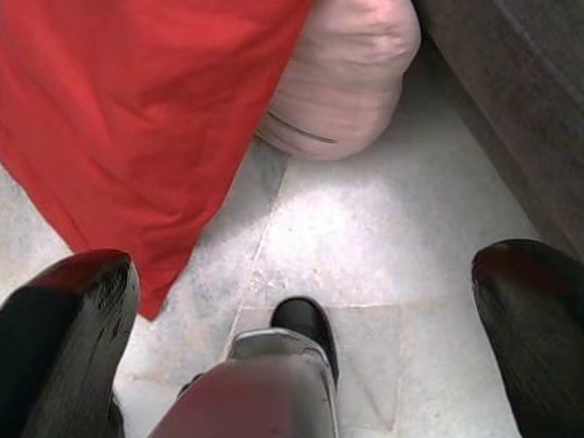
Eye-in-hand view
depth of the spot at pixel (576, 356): 7.3 cm.
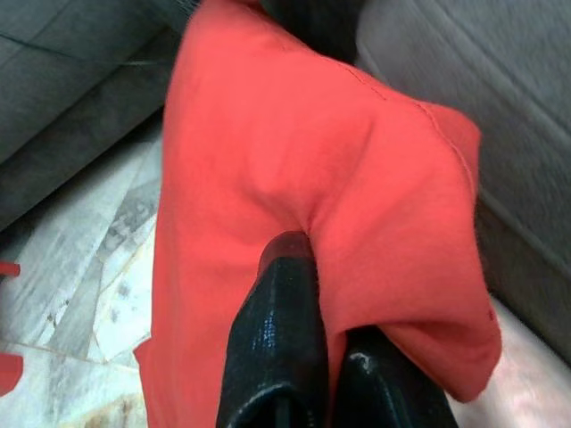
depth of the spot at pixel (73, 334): 72.8 cm.
